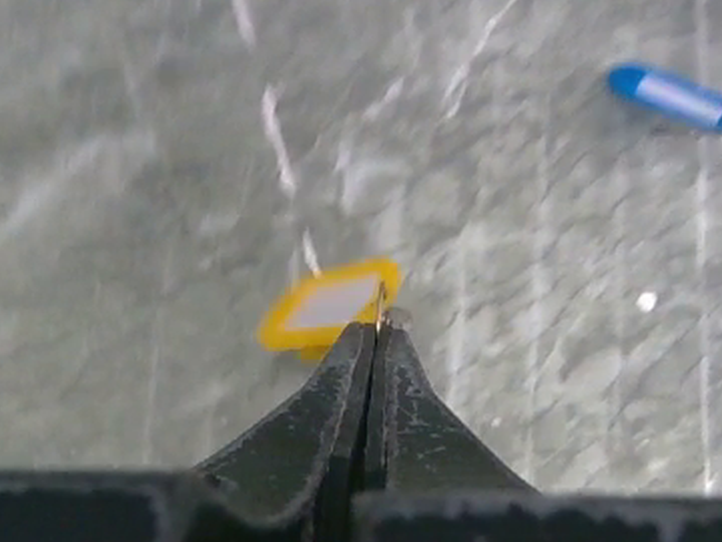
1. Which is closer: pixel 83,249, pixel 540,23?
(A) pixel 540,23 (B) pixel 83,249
B
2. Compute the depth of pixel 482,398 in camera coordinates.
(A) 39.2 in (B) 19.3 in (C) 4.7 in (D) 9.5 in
D
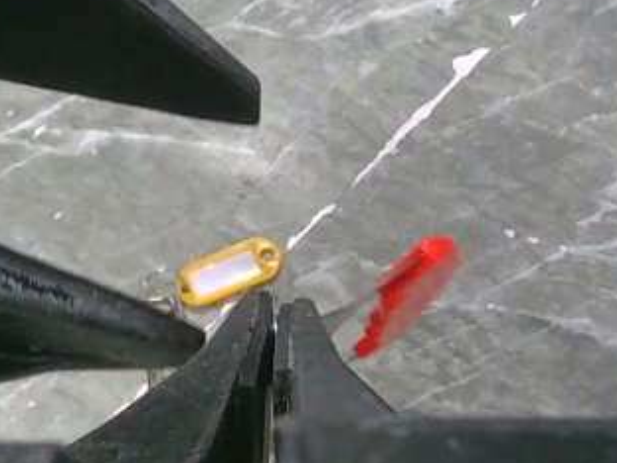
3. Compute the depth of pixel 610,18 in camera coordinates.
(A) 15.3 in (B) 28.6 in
A
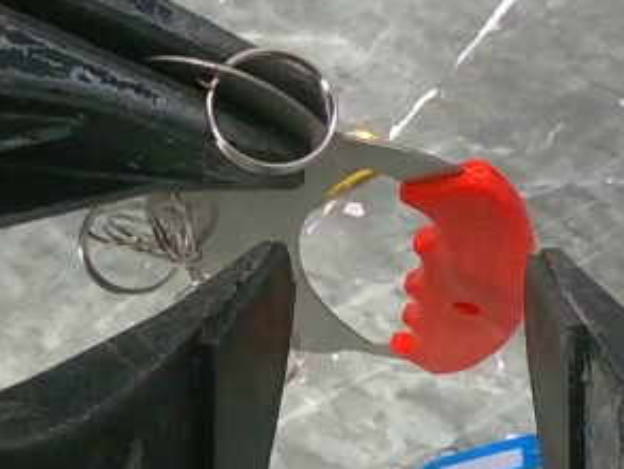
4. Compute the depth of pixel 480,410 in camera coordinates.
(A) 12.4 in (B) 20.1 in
A
